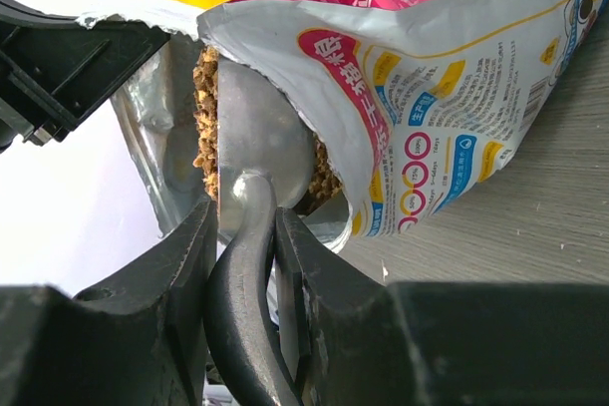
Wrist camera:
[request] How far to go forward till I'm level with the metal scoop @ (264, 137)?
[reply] To be level with the metal scoop @ (264, 137), the gripper must still advance 1.3 inches.
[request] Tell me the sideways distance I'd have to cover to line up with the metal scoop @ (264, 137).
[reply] Relative to the jaws, the side-to-side position of the metal scoop @ (264, 137) is 0.3 inches right.
